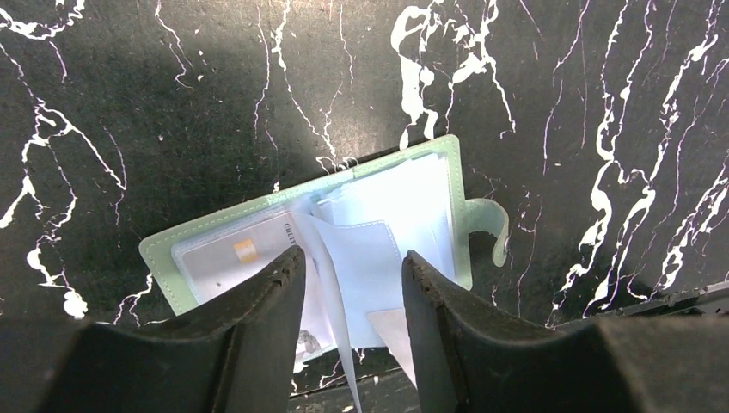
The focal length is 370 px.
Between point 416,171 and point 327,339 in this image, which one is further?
point 327,339

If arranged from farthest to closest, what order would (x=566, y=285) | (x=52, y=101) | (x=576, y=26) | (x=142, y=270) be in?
(x=566, y=285) > (x=576, y=26) > (x=142, y=270) > (x=52, y=101)

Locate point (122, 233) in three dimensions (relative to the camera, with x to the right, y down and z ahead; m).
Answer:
(-0.102, 0.010, 0.160)

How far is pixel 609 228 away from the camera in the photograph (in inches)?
10.43

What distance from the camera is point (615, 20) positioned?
199mm

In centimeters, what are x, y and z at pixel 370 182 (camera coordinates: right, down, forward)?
(0.7, -1.3, 18.4)

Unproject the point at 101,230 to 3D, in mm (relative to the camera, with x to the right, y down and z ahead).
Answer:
(-109, 9, 157)

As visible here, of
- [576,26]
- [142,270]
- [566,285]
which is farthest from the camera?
[566,285]

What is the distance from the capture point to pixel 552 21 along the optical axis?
0.187m

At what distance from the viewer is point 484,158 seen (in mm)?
206

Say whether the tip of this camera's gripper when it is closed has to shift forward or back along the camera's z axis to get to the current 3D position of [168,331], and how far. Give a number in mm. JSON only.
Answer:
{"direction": "back", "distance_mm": 83}

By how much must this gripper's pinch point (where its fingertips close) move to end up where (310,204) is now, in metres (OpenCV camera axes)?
(-0.020, -0.020, 0.031)

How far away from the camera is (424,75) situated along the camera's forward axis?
17.6 cm

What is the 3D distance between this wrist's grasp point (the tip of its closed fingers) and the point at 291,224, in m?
0.045

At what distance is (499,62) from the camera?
0.187 meters

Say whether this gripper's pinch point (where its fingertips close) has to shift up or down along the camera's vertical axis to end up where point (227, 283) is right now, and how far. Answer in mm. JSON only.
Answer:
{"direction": "down", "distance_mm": 19}

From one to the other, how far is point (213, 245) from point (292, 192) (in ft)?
0.147

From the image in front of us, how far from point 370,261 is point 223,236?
0.240 ft

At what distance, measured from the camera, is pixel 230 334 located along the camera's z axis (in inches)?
2.61

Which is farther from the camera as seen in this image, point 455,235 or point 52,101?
point 455,235

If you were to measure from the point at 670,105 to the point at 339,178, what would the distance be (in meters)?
0.225

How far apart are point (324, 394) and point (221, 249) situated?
0.413 ft

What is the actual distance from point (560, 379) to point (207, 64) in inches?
6.07

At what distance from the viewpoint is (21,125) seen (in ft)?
0.440

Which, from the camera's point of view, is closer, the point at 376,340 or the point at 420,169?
the point at 420,169

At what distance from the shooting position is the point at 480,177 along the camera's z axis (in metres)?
0.210

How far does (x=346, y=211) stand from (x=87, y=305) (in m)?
0.126
